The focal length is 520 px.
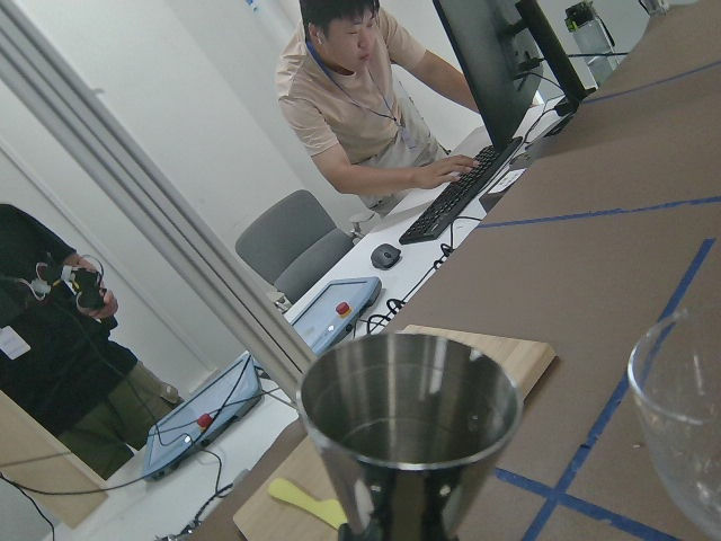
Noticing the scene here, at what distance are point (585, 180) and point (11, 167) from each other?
2.301 m

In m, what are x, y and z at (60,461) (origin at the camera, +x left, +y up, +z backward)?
(0.635, -0.397, -1.103)

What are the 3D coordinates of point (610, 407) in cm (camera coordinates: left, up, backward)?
(-21.1, -11.4, -44.4)

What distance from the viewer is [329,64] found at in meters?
1.524

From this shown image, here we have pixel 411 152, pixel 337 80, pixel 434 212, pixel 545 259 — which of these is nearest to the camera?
pixel 545 259

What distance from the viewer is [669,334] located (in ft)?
0.702

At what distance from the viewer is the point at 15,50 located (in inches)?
21.35

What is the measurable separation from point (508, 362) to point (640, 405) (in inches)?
14.00

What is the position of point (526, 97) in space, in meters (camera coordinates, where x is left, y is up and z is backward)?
(-0.373, 0.397, -1.181)

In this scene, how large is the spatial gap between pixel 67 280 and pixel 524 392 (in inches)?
41.77

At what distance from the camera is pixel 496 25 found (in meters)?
1.089

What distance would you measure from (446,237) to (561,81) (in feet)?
1.384

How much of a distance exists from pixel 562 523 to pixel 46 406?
1452 millimetres

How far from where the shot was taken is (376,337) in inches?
8.80

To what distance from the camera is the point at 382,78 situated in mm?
1637

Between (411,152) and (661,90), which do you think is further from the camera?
(411,152)

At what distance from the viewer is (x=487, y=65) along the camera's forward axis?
1027 mm

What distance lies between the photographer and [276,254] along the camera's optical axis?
230.8 cm

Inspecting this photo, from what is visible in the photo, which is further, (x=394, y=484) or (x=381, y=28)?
(x=381, y=28)

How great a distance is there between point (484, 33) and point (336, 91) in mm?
641

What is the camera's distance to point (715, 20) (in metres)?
1.014

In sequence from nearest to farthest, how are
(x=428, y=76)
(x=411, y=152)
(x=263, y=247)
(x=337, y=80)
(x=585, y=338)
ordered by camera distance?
(x=585, y=338)
(x=337, y=80)
(x=428, y=76)
(x=411, y=152)
(x=263, y=247)

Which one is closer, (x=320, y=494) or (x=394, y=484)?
(x=394, y=484)
